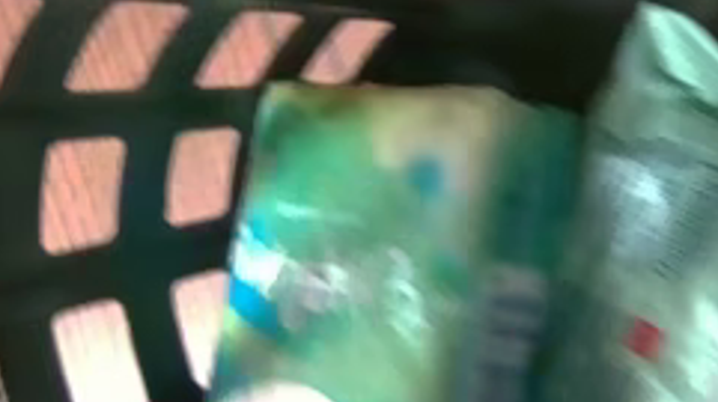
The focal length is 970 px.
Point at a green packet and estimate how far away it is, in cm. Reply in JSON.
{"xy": [412, 180], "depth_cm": 14.2}
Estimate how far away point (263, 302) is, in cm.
15.3
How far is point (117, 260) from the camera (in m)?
0.159
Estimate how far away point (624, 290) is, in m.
0.151
